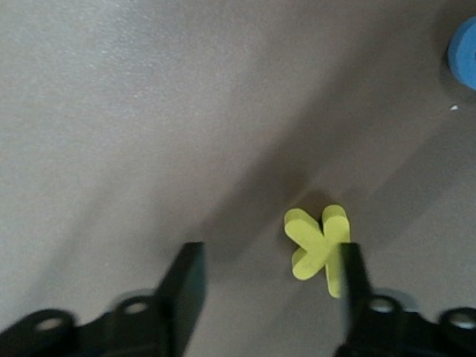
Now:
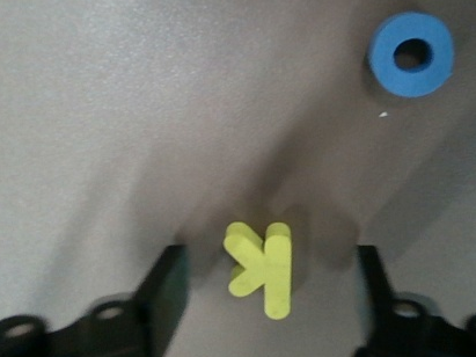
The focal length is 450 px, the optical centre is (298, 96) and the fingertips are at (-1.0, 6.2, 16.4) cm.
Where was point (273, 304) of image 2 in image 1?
[336, 283]
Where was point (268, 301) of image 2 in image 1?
[330, 282]
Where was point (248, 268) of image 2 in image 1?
[310, 251]
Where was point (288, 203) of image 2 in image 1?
[344, 187]
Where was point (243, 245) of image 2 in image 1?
[303, 229]
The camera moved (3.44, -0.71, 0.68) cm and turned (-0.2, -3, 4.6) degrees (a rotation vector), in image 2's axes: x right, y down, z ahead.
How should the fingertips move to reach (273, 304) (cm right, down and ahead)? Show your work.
Same point in image 1: (336, 283)
Lens distortion: small
Without the rotation = (336, 283) rotated by (0.2, 3, -4.6) degrees = (375, 278)
Shift in x = 375 - 273 = 102 px
Pixels from centre = 375 - 298 = 77 px
Depth = (focal length * move right - pixels from centre * move ahead) / shift = (450 * 3.44 - 77 * 0.68) / 102 = (1548 - 52.36) / 102 = 1495.64 / 102 = 14.7 cm
Right of the camera = (x - centre x) * depth / focal length = (273 - 298) * 14.7 / 450 = -0.8 cm
Down from the camera = (y - centre y) * depth / focal length = (304 - 96) * 14.7 / 450 = 6.8 cm
From the fingertips = (right, down, depth) - fingertips = (-0.8, 6.8, 14.7) - (-1.0, 6.2, 16.4) = (0.2, 0.6, -1.7) cm
Is that point where the fingertips would close? yes
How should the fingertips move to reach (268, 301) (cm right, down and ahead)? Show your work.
Same point in image 1: (330, 282)
Lens distortion: small
Without the rotation = (330, 282) rotated by (0.2, 3, -4.6) degrees = (369, 277)
Shift in x = 369 - 268 = 101 px
Pixels from centre = 369 - 298 = 71 px
Depth = (focal length * move right - pixels from centre * move ahead) / shift = (450 * 3.44 - 71 * 0.68) / 101 = (1548 - 48.28) / 101 = 1499.72 / 101 = 14.8 cm
Right of the camera = (x - centre x) * depth / focal length = (268 - 298) * 14.8 / 450 = -1.0 cm
Down from the camera = (y - centre y) * depth / focal length = (301 - 96) * 14.8 / 450 = 6.7 cm
From the fingertips = (right, down, depth) - fingertips = (-1.0, 6.7, 14.8) - (-1.0, 6.2, 16.4) = (0.0, 0.5, -1.6) cm
Is that point where the fingertips would close? yes
